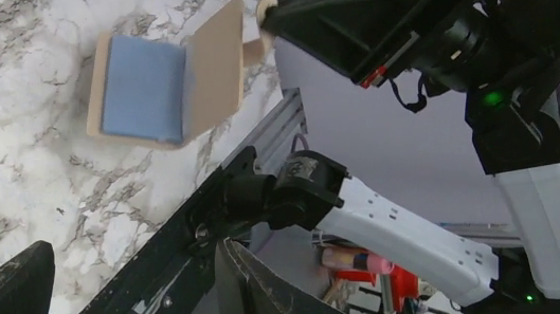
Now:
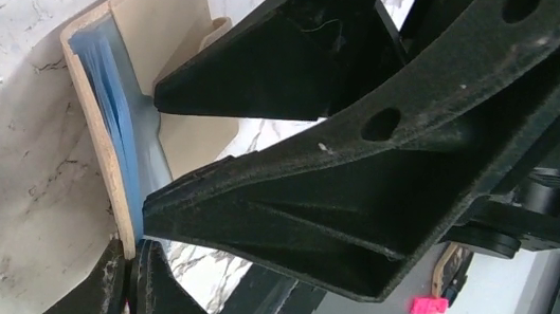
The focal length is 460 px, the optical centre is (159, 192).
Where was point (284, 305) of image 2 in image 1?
[180, 274]
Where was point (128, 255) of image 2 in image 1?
on the gripper
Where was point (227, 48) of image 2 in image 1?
moved
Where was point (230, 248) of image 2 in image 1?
moved
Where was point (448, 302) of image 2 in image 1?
out of view
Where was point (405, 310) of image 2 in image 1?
out of view
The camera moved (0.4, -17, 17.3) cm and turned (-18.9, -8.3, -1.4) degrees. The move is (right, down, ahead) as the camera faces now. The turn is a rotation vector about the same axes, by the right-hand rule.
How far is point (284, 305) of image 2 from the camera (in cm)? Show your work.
Match in image 1: (180, 274)
Lens distortion: small
Without the rotation = (180, 274) rotated by (18.9, 8.3, 1.4) degrees = (248, 122)
Shift in y = 122 - 305 = -183 px
Pixels from centre = 122 - 192 = -70 px
Depth = (focal length * move down - pixels from centre * move ahead) / shift = (460 * (-17) - (-70) * 17.3) / (-183) = (-7820 - (-1211)) / (-183) = -6609 / (-183) = 36.1 cm
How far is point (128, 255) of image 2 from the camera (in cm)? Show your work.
Match in image 1: it moves with the camera, so can't triangulate
Depth ~ 12.7 cm
